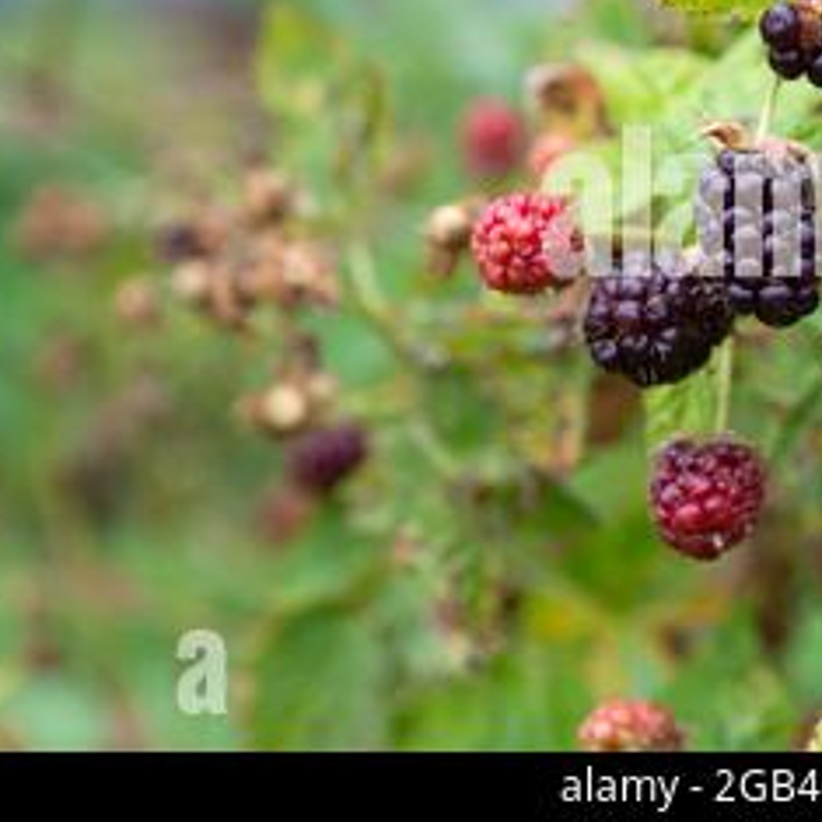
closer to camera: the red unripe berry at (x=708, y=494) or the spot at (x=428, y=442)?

red unripe berry at (x=708, y=494)

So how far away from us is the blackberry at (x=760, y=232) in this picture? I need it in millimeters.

450

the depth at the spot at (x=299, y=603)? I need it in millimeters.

636

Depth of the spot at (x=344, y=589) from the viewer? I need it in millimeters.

641

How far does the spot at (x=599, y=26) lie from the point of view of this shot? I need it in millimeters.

614

